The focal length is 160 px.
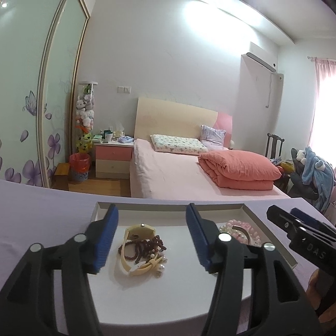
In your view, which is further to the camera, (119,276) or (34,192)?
(34,192)

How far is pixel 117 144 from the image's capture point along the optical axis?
1.75 meters

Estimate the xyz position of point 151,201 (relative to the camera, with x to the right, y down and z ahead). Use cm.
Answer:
(-3.2, 6.7, 31.4)

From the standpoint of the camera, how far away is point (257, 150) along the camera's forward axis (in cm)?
273.2

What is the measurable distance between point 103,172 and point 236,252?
6.394 ft

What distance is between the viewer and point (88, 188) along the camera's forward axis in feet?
5.17

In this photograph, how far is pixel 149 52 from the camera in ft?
5.64

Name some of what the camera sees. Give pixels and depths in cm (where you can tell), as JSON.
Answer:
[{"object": "cream watch", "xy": [139, 231], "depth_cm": 21.6}, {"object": "folded coral quilt", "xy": [241, 168], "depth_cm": 116.5}, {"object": "dark red bead bracelet", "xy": [146, 247]}, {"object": "pearl hair tie", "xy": [157, 264]}, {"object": "bed", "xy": [179, 171], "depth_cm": 136.0}, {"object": "shallow white tray", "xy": [169, 208], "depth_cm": 29.7}]

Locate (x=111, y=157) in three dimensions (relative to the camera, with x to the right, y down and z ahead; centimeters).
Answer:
(-67.1, -12.2, 179.0)

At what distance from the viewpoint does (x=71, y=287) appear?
42 mm

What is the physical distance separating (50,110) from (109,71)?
981 millimetres

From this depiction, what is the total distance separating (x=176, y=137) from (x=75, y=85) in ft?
5.08

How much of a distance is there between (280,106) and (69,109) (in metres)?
3.61

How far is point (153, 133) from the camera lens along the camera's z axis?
6.872 feet

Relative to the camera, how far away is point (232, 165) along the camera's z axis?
1.16m

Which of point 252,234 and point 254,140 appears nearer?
point 252,234

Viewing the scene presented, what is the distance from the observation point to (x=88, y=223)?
244 mm

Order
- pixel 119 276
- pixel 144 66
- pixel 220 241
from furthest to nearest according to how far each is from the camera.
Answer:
pixel 144 66 > pixel 119 276 > pixel 220 241
